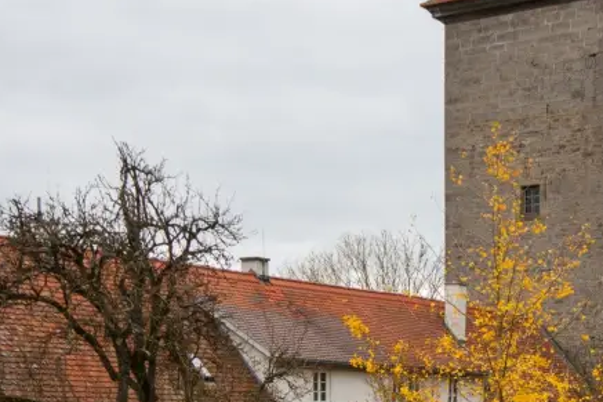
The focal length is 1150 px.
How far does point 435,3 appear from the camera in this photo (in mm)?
37674

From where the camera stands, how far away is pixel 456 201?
37.3 meters

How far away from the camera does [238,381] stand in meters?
26.0

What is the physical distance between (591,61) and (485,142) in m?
4.23

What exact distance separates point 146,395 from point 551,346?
1920 centimetres

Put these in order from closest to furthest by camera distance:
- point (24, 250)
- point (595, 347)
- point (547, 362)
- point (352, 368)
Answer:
point (24, 250) → point (547, 362) → point (352, 368) → point (595, 347)

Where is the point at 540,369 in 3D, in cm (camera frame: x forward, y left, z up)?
(2025, -427, -301)

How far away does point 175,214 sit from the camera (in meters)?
17.7

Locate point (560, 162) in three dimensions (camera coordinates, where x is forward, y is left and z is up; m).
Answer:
(35.41, -8.06, 1.22)

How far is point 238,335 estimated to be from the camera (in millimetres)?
26803

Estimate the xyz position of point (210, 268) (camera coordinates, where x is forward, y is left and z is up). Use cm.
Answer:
(2167, 169, -127)

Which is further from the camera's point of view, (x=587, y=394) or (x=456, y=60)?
(x=456, y=60)

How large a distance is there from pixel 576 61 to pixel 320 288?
35.4 feet

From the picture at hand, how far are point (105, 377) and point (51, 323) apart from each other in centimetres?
161

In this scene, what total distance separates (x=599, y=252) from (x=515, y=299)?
15425mm

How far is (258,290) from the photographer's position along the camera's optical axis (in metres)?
30.3

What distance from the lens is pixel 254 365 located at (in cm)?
2649

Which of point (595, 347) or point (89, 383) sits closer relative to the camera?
point (89, 383)

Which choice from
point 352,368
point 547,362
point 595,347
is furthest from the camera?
point 595,347

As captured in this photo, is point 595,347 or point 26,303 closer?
point 26,303

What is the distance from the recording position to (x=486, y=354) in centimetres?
1990

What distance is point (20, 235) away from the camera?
16.9 m

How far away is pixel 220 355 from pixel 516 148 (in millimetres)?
14537
